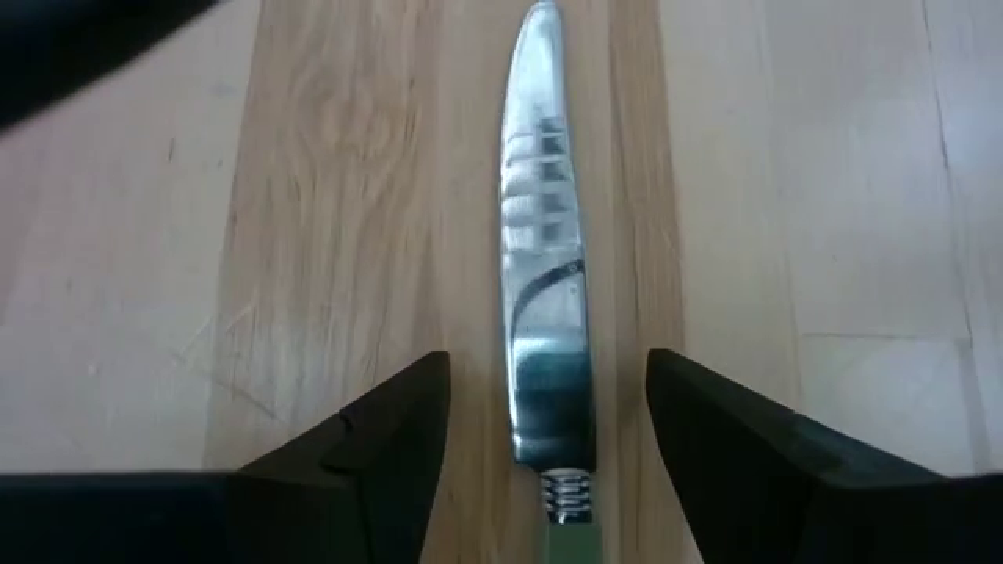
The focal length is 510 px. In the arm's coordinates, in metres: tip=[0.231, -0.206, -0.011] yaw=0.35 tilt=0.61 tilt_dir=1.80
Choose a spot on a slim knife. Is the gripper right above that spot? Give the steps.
Slim knife: at (546, 235)
Going straight down, the gripper lands at: (551, 375)
Error right in the image ≈ 0.000 m
Error up in the image ≈ 0.031 m
Image right, in the arm's axes = (cos(yaw), sin(yaw)) = (cos(0.35), sin(0.35)) = (0.939, 0.343)
Image up, in the arm's axes = (-sin(yaw), cos(yaw)) = (-0.343, 0.939)
Move = error right * image right + error up * image up = 0.000 * (0.939, 0.343) + 0.031 * (-0.343, 0.939) = (-0.011, 0.029) m
Target = tip + move = (0.231, -0.206) + (-0.011, 0.029) = (0.220, -0.177) m
Length of the move = sqrt((-0.011)^2 + 0.029^2) = 0.031 m
Lined up (within 0.02 m)? 0.031 >= 0.02, so no
